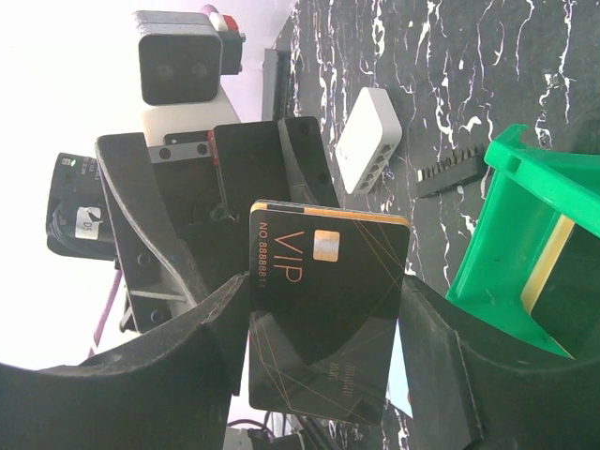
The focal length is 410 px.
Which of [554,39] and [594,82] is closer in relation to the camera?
[594,82]

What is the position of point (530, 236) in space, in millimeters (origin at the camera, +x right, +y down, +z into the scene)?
(134, 7, 226)

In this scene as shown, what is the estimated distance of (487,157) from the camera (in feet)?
0.564

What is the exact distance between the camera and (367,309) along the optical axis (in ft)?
0.467

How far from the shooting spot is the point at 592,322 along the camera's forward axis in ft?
0.638

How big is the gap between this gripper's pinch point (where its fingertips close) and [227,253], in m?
0.094

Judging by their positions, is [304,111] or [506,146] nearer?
[506,146]

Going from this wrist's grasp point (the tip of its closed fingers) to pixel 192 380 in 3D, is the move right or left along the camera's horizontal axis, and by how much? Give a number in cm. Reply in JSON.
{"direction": "left", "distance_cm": 3.1}

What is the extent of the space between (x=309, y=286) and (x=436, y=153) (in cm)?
23.7

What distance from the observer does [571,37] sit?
0.695ft

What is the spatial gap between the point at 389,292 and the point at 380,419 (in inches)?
2.16

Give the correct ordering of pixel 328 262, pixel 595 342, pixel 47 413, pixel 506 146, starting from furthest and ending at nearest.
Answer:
pixel 595 342 > pixel 506 146 > pixel 328 262 > pixel 47 413

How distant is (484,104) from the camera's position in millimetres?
278

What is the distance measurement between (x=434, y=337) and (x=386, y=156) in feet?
1.090

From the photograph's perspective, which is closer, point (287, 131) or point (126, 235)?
point (126, 235)

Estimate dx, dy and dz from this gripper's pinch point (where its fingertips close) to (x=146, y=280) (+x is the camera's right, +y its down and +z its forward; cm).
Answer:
(-8.4, 0.7, 5.4)

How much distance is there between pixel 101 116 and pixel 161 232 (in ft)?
2.770

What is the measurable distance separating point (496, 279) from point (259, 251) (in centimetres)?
17.0

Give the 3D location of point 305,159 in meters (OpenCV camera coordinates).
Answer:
(0.003, -0.036, 0.229)

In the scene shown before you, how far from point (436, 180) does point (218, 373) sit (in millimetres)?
267

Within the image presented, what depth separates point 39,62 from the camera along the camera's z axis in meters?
0.870

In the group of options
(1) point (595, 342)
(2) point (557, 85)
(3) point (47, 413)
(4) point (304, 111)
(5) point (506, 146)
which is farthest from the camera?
(4) point (304, 111)

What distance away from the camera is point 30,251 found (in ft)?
2.910

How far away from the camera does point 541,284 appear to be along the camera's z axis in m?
0.227

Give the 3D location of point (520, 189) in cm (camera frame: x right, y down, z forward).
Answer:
(11.9, -1.9, 21.0)

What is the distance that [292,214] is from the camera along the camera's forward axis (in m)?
0.134

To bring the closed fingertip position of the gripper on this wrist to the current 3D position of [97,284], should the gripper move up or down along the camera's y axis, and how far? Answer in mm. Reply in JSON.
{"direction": "down", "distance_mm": 110}
